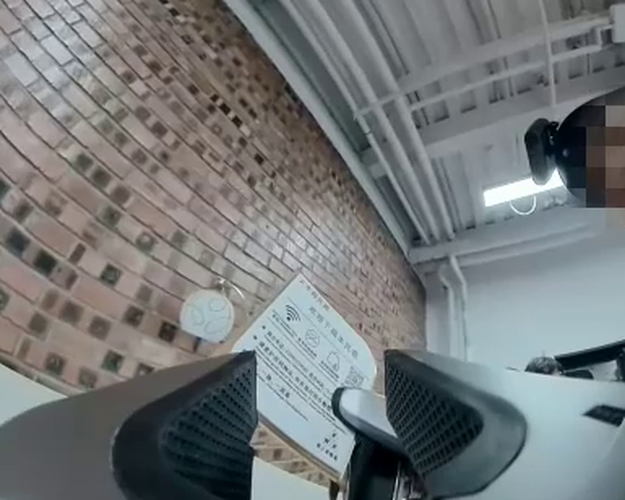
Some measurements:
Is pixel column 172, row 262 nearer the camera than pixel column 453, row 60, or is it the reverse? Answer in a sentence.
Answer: That's pixel column 172, row 262.
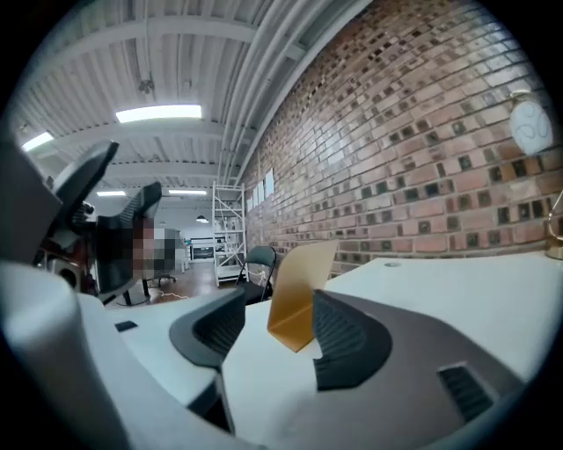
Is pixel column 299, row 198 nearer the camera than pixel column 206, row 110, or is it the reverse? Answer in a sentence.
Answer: That's pixel column 299, row 198.
